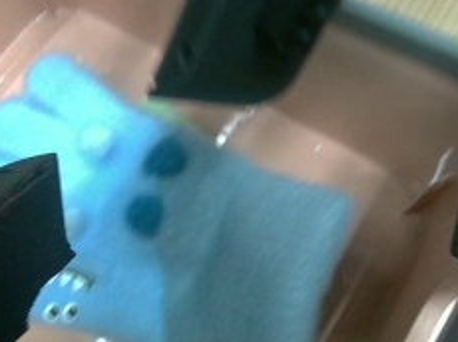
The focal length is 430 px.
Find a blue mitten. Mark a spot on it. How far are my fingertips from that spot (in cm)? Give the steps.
Where the fingertips would meet: pixel (255, 190), depth ≈ 11.4 cm
Blue mitten: pixel (208, 237), depth ≈ 13.3 cm
Ahead = object depth − fingertip depth = 13.3 − 11.4 = 1.9 cm
Right of the fingertips ≈ -1.3 cm
Down from the fingertips ≈ 1.6 cm
Distance = √(ahead² + right² + down²) = √(1.9² + (-1.3)² + 1.6²) = 2.8 cm
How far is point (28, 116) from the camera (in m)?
0.15
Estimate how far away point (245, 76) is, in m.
0.07
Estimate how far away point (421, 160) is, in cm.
16.4
